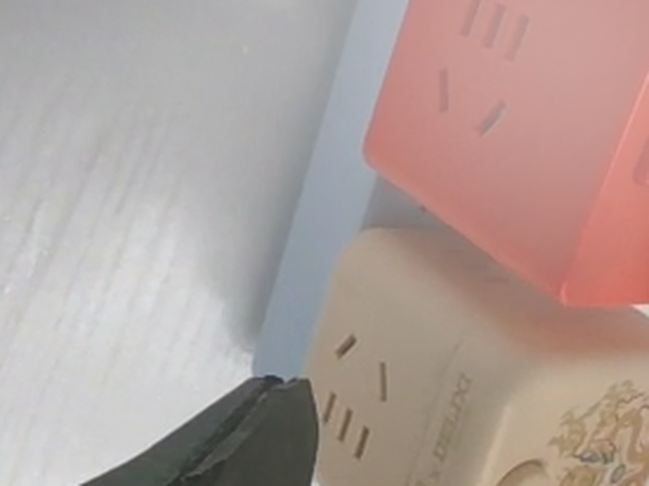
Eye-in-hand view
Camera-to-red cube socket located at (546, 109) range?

6.6 inches

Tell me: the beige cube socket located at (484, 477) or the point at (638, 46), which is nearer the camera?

The point at (638, 46)

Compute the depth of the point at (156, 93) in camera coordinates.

9.0 inches

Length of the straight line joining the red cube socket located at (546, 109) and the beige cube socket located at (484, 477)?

2.6 inches

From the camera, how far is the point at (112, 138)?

9.1 inches

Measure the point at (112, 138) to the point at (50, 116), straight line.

0.5 inches

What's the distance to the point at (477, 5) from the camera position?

7.1 inches

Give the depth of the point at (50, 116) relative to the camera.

8.9 inches

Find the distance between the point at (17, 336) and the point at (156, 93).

2.5 inches

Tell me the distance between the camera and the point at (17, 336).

9.6 inches

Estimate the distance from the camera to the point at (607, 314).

7.8 inches

